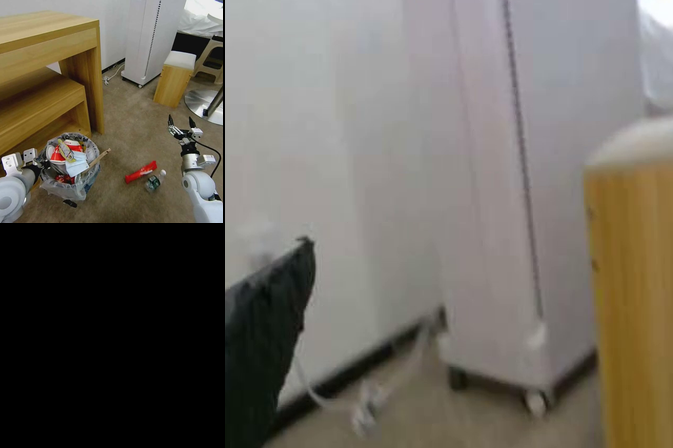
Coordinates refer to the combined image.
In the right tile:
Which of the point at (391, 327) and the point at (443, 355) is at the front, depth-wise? the point at (443, 355)
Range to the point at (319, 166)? around 1.37 m
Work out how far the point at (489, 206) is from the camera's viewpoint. around 1.04 m
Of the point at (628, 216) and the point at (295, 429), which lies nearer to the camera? the point at (628, 216)
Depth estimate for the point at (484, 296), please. around 1.10 m
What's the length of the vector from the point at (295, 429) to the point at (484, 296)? around 0.54 m
